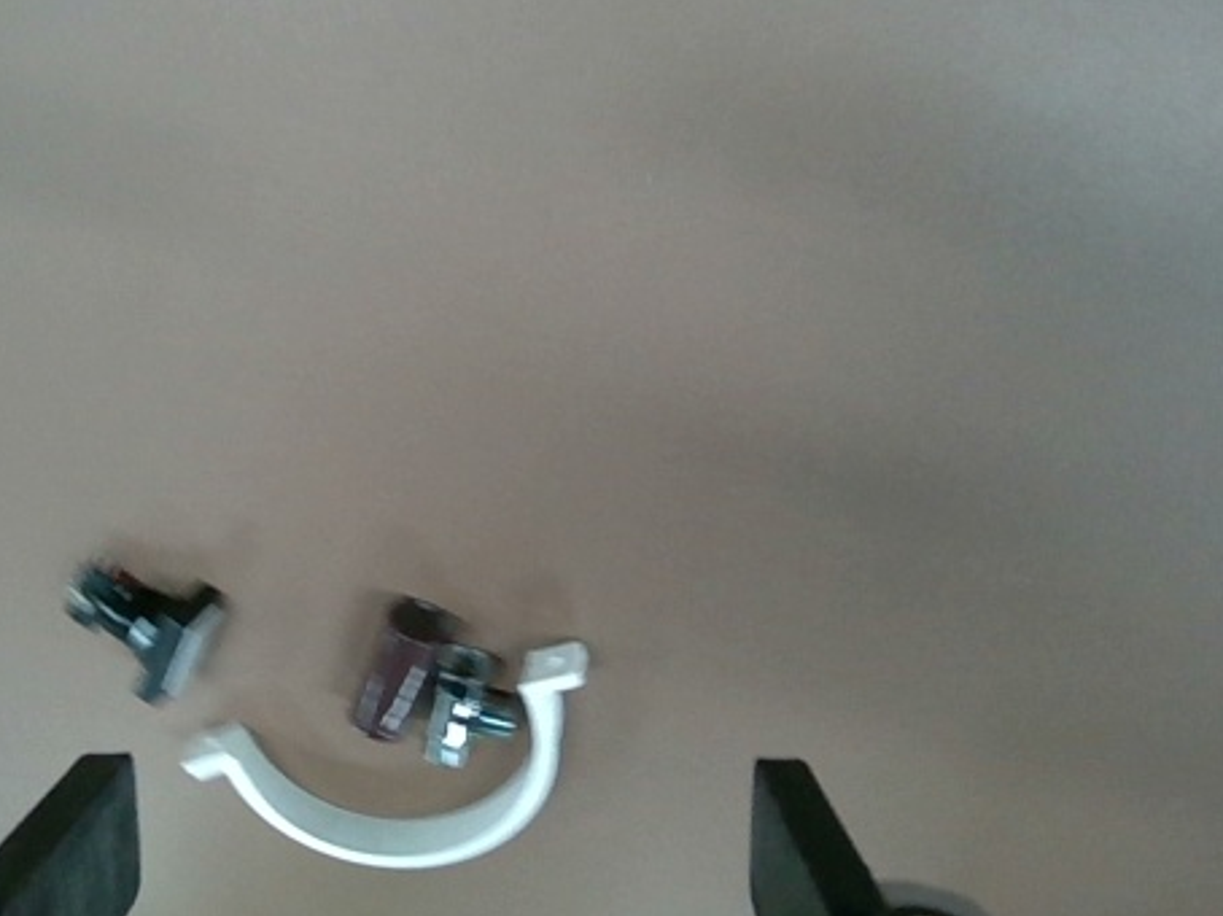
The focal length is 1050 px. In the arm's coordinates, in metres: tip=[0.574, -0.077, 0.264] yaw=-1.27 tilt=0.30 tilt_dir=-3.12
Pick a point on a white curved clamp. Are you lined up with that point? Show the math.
White curved clamp: pixel (408, 833)
Where the gripper would land: (537, 329)
Gap right in the image: about -0.067 m
Gap up in the image: about -0.260 m
Image right, in the arm's axes = (cos(yaw), sin(yaw)) = (cos(-1.27), sin(-1.27)) = (0.296, -0.955)
Image up, in the arm's axes = (-sin(yaw), cos(yaw)) = (0.955, 0.296)
Move = gap right * image right + gap up * image up = -0.067 * (0.296, -0.955) + (-0.260) * (0.955, 0.296) = (-0.268, -0.013) m
Goal = tip + move = (0.574, -0.077) + (-0.268, -0.013) = (0.306, -0.090) m
Length of the move = sqrt((-0.268)^2 + (-0.013)^2) = 0.268 m
Lined up (within 0.02 m)? 0.268 >= 0.02, so no
